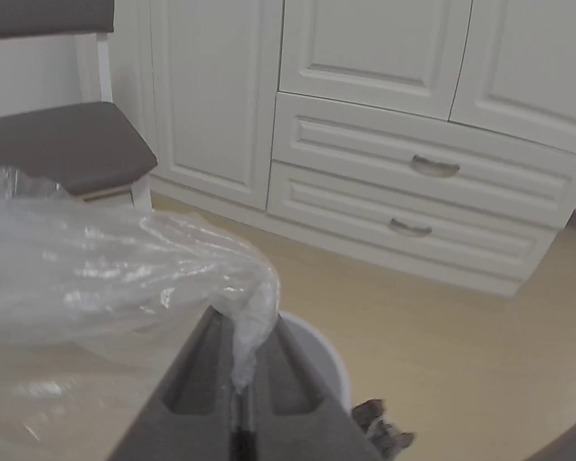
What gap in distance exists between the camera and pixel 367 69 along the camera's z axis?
55.9 centimetres

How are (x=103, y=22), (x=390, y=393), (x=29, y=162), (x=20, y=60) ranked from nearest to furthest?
1. (x=29, y=162)
2. (x=103, y=22)
3. (x=390, y=393)
4. (x=20, y=60)

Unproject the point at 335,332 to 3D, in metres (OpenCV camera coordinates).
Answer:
(0.113, 0.238, 0.690)

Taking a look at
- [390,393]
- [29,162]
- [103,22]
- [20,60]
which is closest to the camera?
[29,162]

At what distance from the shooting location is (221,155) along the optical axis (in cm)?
80.4

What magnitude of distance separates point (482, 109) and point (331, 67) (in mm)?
347

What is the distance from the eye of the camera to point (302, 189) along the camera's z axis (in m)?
0.793

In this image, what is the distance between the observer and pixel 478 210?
0.670 metres

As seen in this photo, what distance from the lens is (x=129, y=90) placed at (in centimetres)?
76.5

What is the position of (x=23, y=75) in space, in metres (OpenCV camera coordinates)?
(-1.014, -0.538, 0.705)

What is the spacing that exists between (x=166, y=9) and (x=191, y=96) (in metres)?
0.260

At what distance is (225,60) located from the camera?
627 mm

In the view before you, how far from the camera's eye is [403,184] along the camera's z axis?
2.245 ft

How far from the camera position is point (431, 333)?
706mm

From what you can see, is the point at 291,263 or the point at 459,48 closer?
the point at 459,48

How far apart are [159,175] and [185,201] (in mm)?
133

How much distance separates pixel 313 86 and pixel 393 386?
674mm

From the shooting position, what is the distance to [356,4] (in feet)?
1.570

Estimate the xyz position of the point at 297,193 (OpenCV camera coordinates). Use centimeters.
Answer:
(2.8, -10.1, 80.5)

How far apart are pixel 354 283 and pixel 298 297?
0.548 feet

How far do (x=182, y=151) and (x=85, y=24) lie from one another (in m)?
0.482

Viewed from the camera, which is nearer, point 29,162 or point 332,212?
point 29,162

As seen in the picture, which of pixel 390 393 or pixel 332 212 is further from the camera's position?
pixel 332 212
